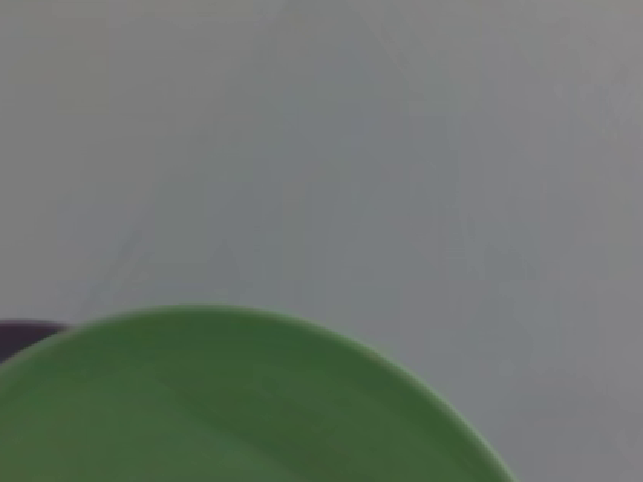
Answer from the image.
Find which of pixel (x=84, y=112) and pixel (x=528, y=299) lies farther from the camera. pixel (x=84, y=112)
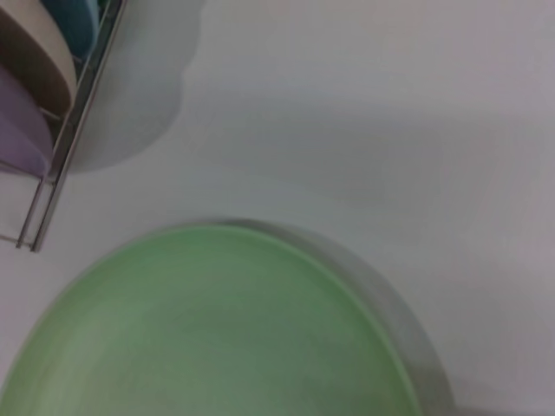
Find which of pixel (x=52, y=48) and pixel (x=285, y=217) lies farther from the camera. pixel (x=285, y=217)
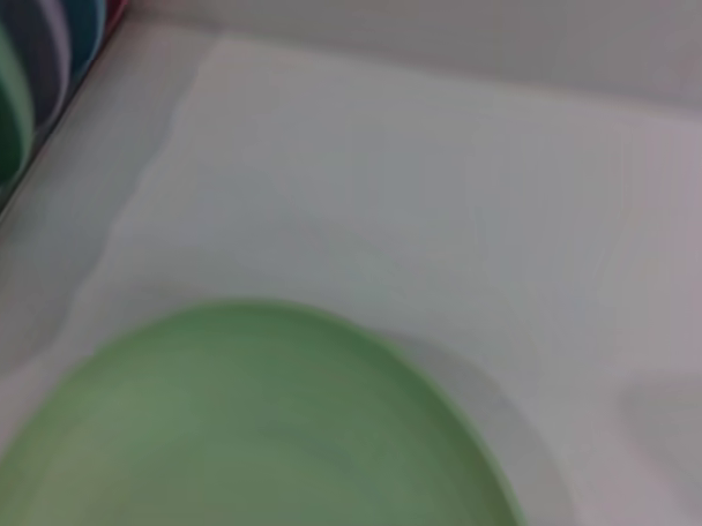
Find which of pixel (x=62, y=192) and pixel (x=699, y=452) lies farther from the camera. pixel (x=62, y=192)
